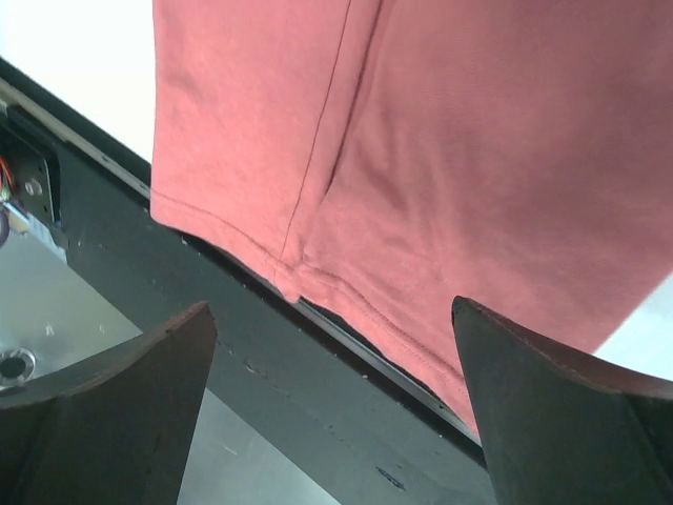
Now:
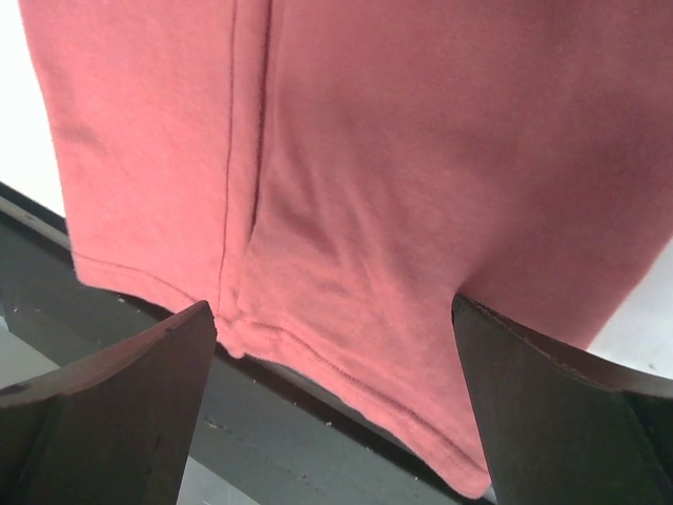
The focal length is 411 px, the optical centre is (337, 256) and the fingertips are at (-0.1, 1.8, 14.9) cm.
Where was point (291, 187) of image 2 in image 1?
[376, 145]
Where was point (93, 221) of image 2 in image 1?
[177, 162]
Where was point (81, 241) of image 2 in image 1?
[162, 180]
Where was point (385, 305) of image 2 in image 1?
[443, 262]
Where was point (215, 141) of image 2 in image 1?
[311, 96]
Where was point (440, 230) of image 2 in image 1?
[509, 195]
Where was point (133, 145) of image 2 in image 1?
[230, 95]
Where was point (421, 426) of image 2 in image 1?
[457, 381]
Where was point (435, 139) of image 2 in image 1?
[520, 111]
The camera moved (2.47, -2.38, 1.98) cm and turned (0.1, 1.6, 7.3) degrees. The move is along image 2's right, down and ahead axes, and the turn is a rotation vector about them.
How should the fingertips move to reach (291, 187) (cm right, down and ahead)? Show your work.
Same point in image 1: (376, 145)
Lens distortion: small
Without the rotation = (376, 145) rotated by (-0.1, -1.6, -7.3) degrees = (350, 143)
Parallax in x = 350 - 291 = 59 px
Pixels from centre = 350 - 337 = 13 px
Depth = (focal length * move right - pixels from centre * move ahead) / parallax = (411 * 2.47 - 13 * 1.98) / 59 = (1015.17 - 25.74) / 59 = 989.43 / 59 = 16.8 cm
Right of the camera = (x - centre x) * depth / focal length = (291 - 337) * 16.8 / 411 = -1.9 cm
Down from the camera = (y - centre y) * depth / focal length = (187 - 256) * 16.8 / 411 = -2.8 cm
Offset = (right, down, depth) - fingertips = (-1.9, -2.8, 16.8) - (-0.1, 1.8, 14.9) = (-1.8, -4.6, 1.9) cm
Between the fingers? no
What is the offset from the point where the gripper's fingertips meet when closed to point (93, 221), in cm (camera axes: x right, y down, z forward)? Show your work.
Same point in image 1: (177, 162)
Lens distortion: small
Without the rotation = (177, 162) rotated by (-0.1, -1.6, -7.3) degrees = (153, 184)
Parallax in x = 153 - 93 = 60 px
Pixels from centre = 153 - 337 = -184 px
Depth = (focal length * move right - pixels from centre * move ahead) / parallax = (411 * 2.47 - (-184) * 1.98) / 60 = (1015.17 - (-364.32)) / 60 = 1379.49 / 60 = 23.0 cm
Right of the camera: about -13.8 cm
Down from the camera: about -2.0 cm
Offset = (right, down, depth) - fingertips = (-13.8, -2.0, 23.0) - (-0.1, 1.8, 14.9) = (-13.7, -3.8, 8.1) cm
Between the fingers? no
